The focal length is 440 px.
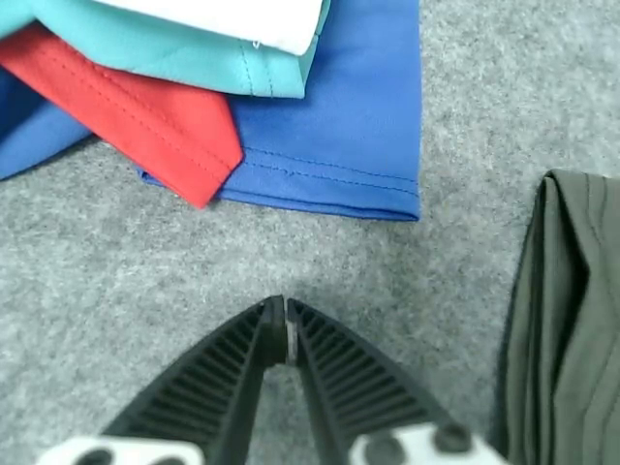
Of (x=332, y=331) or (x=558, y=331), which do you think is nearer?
(x=332, y=331)

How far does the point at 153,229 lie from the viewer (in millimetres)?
153

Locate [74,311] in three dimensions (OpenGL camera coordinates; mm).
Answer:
(-75, -25, -141)

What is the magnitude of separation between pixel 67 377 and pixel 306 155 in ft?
0.36

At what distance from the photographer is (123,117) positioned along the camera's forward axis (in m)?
0.14

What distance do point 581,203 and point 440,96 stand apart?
78mm

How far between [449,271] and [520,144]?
0.231 feet

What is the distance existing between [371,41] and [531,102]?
82 mm

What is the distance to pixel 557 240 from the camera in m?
0.18

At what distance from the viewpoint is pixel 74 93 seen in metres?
0.13

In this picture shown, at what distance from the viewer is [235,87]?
0.14 metres

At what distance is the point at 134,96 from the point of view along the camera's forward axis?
13.8 centimetres

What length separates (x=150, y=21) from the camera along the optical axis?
0.385ft

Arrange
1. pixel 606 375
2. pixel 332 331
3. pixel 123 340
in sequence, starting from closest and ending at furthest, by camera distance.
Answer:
pixel 332 331 < pixel 123 340 < pixel 606 375

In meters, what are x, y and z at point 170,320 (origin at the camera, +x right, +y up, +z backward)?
(-0.046, -0.029, -0.147)

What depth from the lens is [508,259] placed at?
0.18 m

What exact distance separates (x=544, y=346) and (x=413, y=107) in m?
0.11

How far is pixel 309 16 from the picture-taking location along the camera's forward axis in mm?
133

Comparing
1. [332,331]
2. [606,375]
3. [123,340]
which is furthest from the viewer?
[606,375]

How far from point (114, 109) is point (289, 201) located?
2.53 inches

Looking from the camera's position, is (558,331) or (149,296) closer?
(149,296)

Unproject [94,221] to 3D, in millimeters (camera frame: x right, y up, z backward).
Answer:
(-73, 4, -149)

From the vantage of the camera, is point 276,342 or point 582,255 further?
point 582,255
